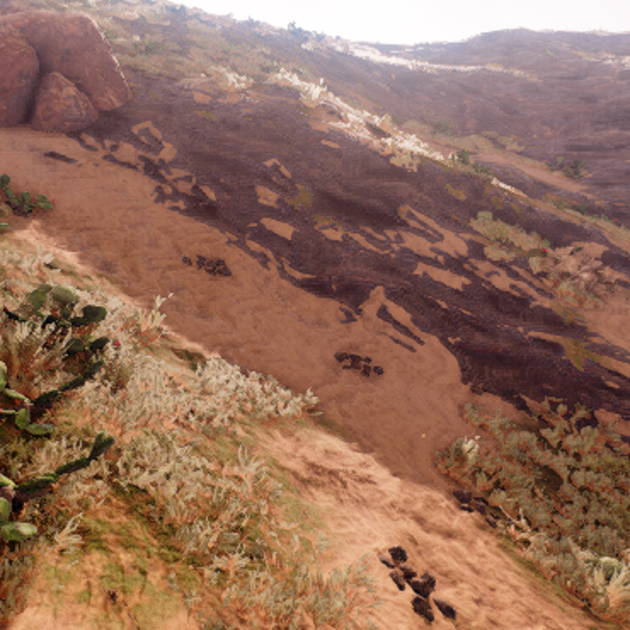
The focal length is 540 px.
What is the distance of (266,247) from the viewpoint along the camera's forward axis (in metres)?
9.40

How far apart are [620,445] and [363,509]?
15.5ft

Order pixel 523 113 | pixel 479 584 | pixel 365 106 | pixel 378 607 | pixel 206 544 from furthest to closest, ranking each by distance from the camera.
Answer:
1. pixel 523 113
2. pixel 365 106
3. pixel 479 584
4. pixel 378 607
5. pixel 206 544

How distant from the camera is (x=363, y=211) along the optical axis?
36.2 feet

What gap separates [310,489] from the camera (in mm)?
4376

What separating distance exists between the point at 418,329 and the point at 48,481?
660 cm

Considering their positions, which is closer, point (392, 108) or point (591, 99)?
point (392, 108)

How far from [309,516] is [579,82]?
27.6 m

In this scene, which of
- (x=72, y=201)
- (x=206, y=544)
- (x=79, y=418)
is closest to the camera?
(x=206, y=544)

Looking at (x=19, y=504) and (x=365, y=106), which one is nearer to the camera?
(x=19, y=504)

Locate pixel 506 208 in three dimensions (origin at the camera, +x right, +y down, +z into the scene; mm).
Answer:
(4220, -2453, 12615)

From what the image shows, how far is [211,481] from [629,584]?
3305mm

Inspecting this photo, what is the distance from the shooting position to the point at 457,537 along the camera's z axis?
15.5 ft

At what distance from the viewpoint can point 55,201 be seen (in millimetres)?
8028

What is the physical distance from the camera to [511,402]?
7.86 m

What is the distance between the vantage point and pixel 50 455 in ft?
10.5

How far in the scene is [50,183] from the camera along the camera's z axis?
858 cm

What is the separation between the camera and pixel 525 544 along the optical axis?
200 inches

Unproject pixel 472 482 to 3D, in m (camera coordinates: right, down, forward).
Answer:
(1.51, 1.61, 5.76)

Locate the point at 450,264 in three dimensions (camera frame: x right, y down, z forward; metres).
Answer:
(2.39, -0.96, 10.16)

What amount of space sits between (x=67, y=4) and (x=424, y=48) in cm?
2242

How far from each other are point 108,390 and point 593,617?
13.2 feet

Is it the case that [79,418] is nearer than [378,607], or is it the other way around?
[378,607]
